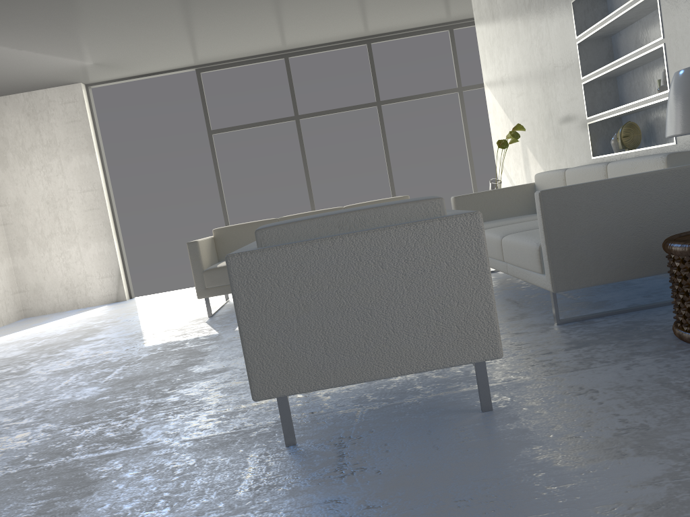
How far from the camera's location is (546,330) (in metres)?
2.54

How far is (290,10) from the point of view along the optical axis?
548 centimetres

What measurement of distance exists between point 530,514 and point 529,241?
1.71 metres

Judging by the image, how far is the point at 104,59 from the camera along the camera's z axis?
598cm

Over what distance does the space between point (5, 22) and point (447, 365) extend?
4.63 m

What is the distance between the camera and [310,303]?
1.72 meters

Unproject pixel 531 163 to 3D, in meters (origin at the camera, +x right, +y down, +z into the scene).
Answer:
(1.55, -0.79, 4.97)

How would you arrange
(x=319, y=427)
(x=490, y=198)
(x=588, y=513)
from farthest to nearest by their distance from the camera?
1. (x=490, y=198)
2. (x=319, y=427)
3. (x=588, y=513)

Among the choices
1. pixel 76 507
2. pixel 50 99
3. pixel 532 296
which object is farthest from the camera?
pixel 50 99

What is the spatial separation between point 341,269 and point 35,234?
6.21 meters

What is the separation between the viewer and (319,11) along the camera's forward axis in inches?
222

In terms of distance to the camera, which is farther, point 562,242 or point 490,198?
point 490,198

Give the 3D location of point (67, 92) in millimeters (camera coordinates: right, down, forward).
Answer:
(-3099, -1857, 6679)

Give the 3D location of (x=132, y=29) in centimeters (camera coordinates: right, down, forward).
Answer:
(-188, -202, 528)

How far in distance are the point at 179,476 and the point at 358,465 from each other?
53cm

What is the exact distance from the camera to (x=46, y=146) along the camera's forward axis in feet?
22.1

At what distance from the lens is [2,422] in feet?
8.49

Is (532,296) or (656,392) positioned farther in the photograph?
(532,296)

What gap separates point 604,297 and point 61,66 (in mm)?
5531

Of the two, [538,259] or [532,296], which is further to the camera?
[532,296]

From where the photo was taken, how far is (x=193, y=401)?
2406 mm

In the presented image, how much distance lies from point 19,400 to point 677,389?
2.85 meters

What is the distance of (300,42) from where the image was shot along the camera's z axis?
21.6 feet
